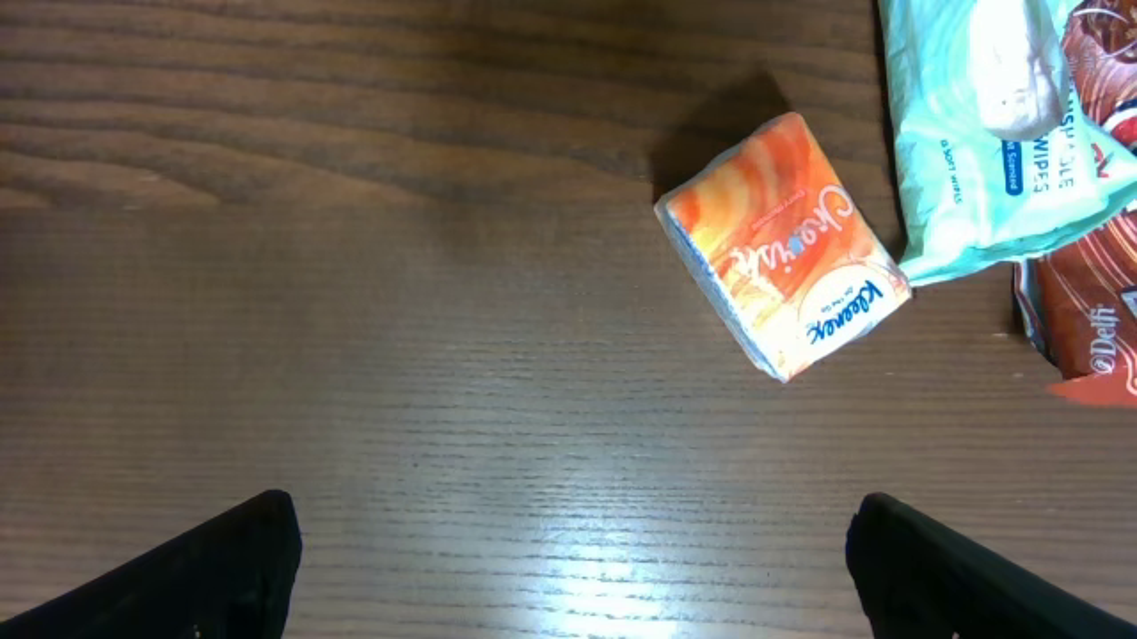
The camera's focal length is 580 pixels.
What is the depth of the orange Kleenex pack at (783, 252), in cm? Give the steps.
Actual size ~ 7.2 cm
Edge pixels: (721, 157), (842, 343)
Size in the image = sqrt((842 - 721)**2 + (343 - 157)**2) = 222 px
Depth = focal length * actual size / size in the image = 580 * 7.2 / 222 = 18.8 cm
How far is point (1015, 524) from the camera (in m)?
0.228
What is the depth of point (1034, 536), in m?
0.229
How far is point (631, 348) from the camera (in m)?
0.216
